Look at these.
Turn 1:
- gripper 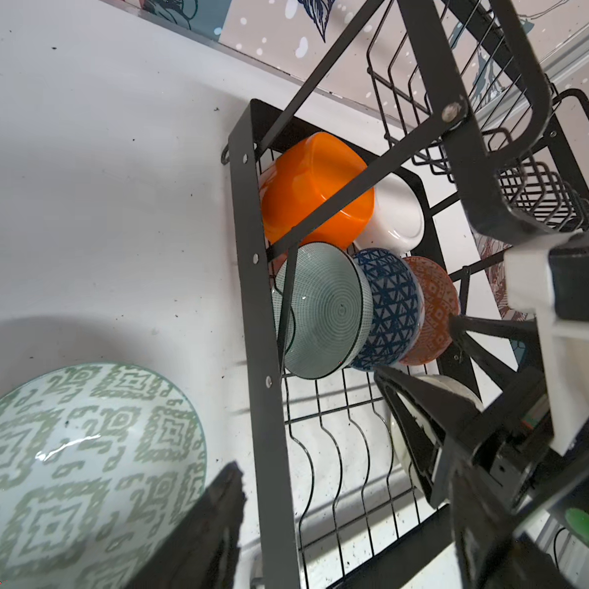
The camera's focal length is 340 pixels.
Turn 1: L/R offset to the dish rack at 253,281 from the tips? 0.072 m left
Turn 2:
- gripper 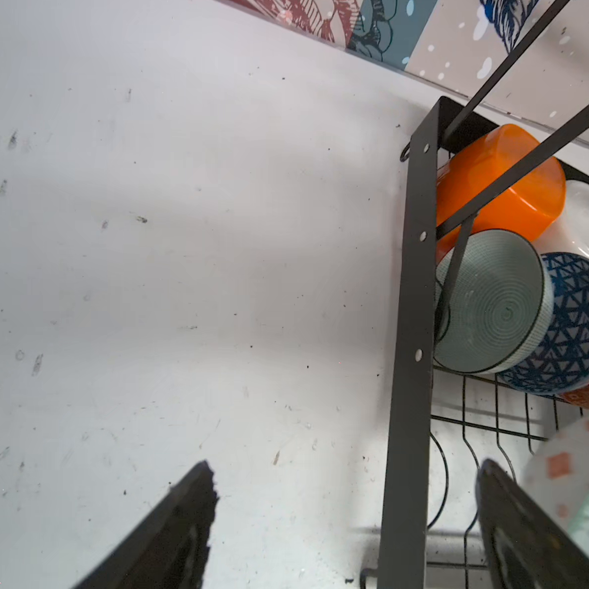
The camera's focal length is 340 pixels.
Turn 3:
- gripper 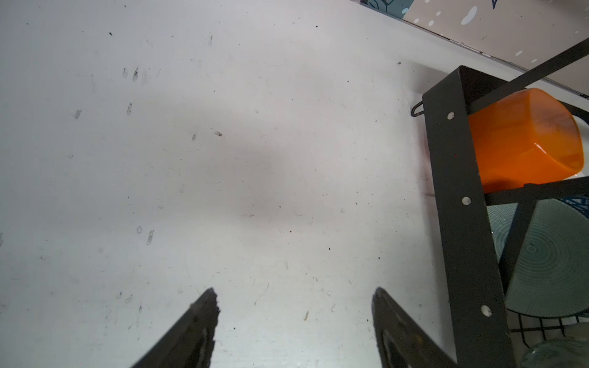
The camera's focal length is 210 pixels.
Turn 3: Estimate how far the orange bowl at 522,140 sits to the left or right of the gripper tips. 0.226 m right
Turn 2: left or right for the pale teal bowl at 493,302 Right
